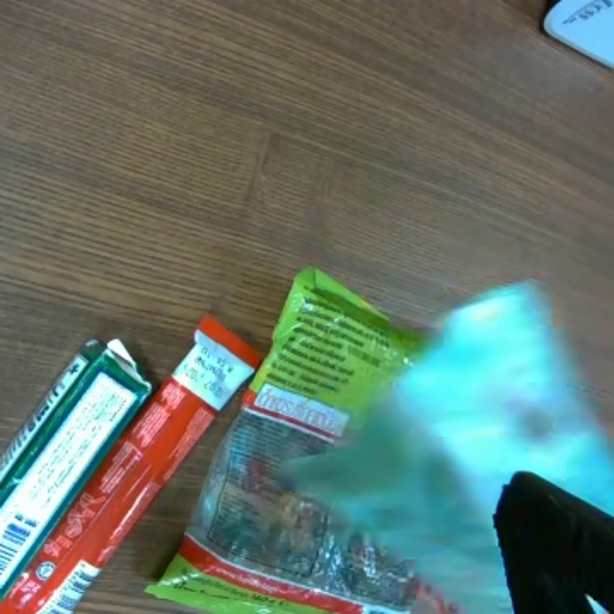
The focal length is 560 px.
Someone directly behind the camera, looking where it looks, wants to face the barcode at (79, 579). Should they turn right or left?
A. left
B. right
A.
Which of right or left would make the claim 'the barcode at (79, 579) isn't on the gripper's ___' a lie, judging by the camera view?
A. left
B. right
A.
